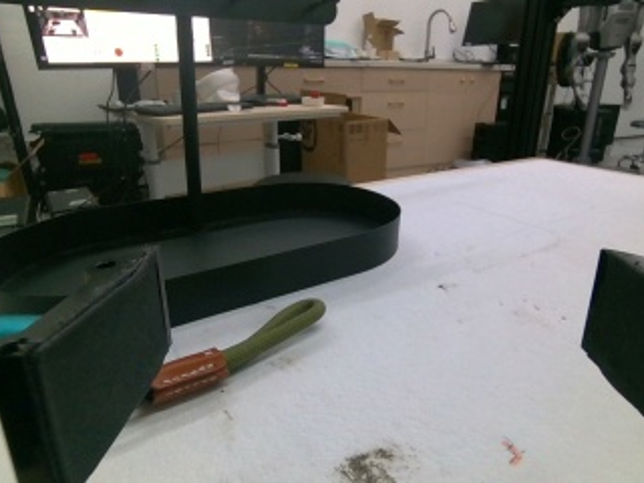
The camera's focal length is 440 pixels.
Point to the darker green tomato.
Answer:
The camera can't see the darker green tomato from here.
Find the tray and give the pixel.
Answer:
(349, 242)
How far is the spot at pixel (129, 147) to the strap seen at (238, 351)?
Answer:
91.2 inches
